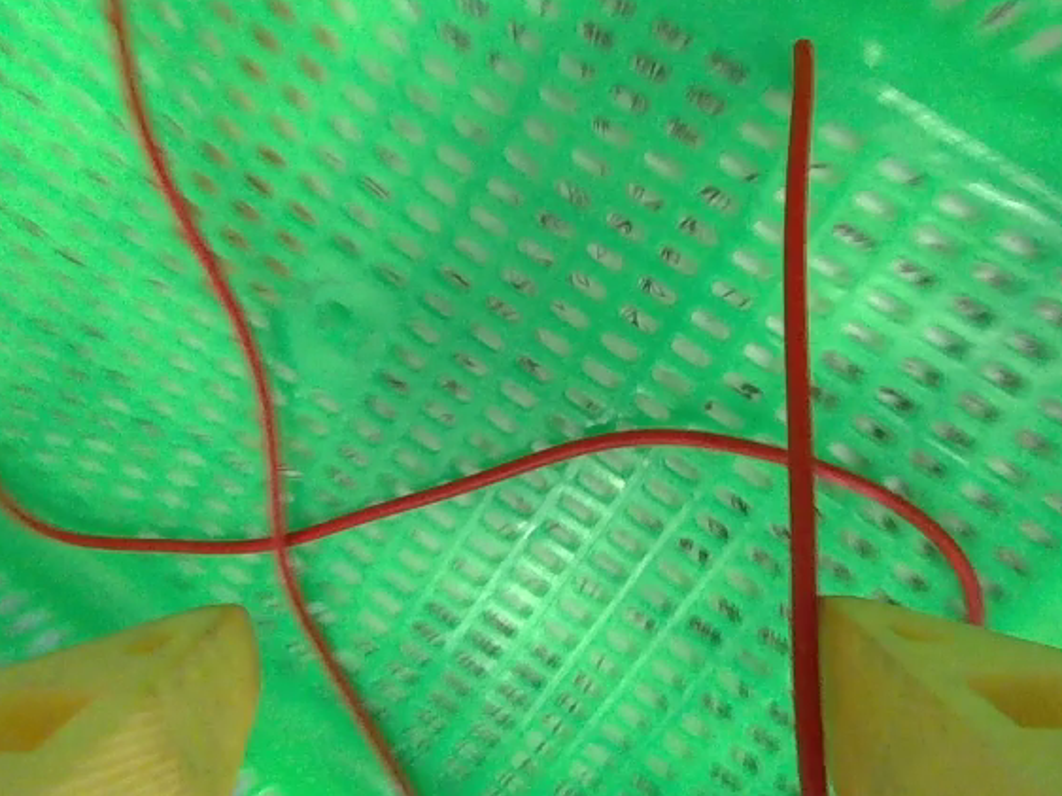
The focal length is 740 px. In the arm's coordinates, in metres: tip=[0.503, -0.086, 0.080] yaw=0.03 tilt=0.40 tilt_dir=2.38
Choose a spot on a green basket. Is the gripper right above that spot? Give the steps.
Green basket: pixel (475, 140)
Going straight down, the gripper lands at: (610, 486)
Offset right in the picture ≈ -0.026 m
Offset up in the picture ≈ 0.069 m
Picture right, in the arm's axes = (cos(yaw), sin(yaw)) = (cos(0.03), sin(0.03)) = (1.000, 0.030)
Picture up, in the arm's axes = (-sin(yaw), cos(yaw)) = (-0.030, 1.000)
Move = offset right * picture right + offset up * picture up = -0.026 * (1.000, 0.030) + 0.069 * (-0.030, 1.000) = (-0.028, 0.068) m
New position = tip + move = (0.503, -0.086) + (-0.028, 0.068) = (0.475, -0.018) m
Length of the move = sqrt((-0.028)^2 + 0.068^2) = 0.074 m
Lined up (within 0.02 m)? 0.074 >= 0.02, so no
